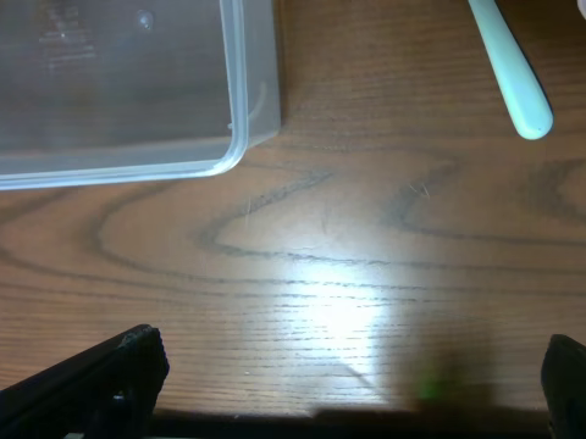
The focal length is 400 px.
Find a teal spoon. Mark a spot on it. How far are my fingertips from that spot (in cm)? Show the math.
Where the fingertips would meet: pixel (347, 363), depth ≈ 9.5 cm
Teal spoon: pixel (529, 110), depth ≈ 23.5 cm
Ahead = object depth − fingertip depth = 23.5 − 9.5 = 14.0 cm
Right of the fingertips ≈ 10.8 cm
Down from the fingertips ≈ -9.9 cm
Total distance = √(ahead² + right² + down²) = √(14.0² + 10.8² + (-9.9)²) = 20.3 cm
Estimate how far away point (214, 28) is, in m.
0.251
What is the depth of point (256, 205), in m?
0.279
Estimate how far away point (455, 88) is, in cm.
24.3
